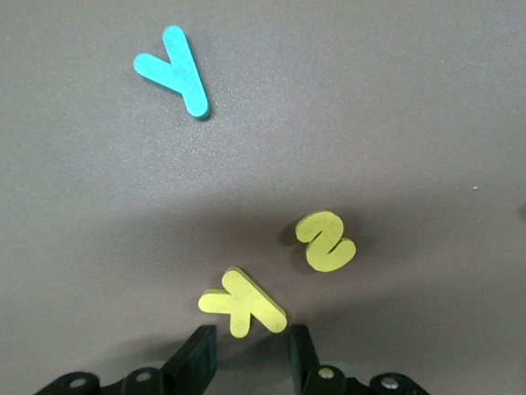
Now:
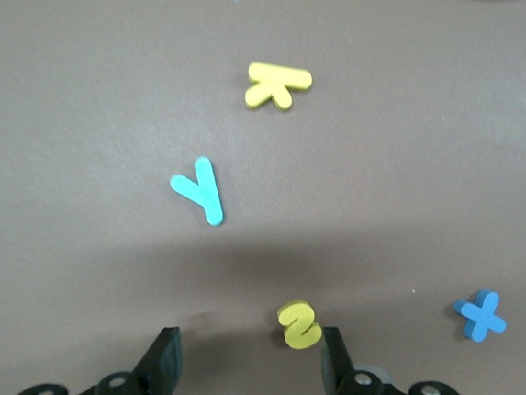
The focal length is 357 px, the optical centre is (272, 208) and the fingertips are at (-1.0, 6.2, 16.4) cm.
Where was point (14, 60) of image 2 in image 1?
out of view
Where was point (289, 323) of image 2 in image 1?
[311, 239]
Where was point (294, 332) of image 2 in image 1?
[318, 249]
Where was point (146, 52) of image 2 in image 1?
out of view
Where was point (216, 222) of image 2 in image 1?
[200, 114]
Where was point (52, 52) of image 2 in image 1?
out of view
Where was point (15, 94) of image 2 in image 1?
out of view
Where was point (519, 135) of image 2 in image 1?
out of view
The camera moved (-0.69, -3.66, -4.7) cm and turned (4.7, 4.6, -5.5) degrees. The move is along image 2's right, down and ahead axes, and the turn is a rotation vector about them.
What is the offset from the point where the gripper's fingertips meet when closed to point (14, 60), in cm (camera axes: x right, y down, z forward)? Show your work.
In image 1: out of view, so can't triangulate
Depth ≈ 17.6 cm
Right of the camera ≈ -12.9 cm
Down from the camera ≈ -7.4 cm
Offset = (right, down, depth) - fingertips = (-12.9, -7.4, 17.6) - (-1.0, 6.2, 16.4) = (-11.9, -13.6, 1.2) cm
Between the fingers? no
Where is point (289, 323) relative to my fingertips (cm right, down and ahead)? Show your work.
In image 1: (311, 239)
Lens distortion: small
With the camera's turn undone = (311, 239) rotated by (-4.7, -4.6, 5.5) degrees = (278, 271)
Shift in y = 271 - 323 = -52 px
Pixels from centre = 271 - 208 = 63 px
Depth = (focal length · move down - pixels from centre · move ahead) / shift = (357 · (-3.66) - 63 · (-4.7)) / (-52) = (-1306.62 - (-296.1)) / (-52) = -1010.52 / (-52) = 19.4 cm
Right of the camera = (x - centre x) · depth / focal length = (289 - 272) · 19.4 / 357 = 0.9 cm
Down from the camera = (y - centre y) · depth / focal length = (323 - 208) · 19.4 / 357 = 6.2 cm
Offset = (right, down, depth) - fingertips = (0.9, 6.2, 19.4) - (-1.0, 6.2, 16.4) = (1.9, 0.0, 3.0) cm
Between the fingers? no
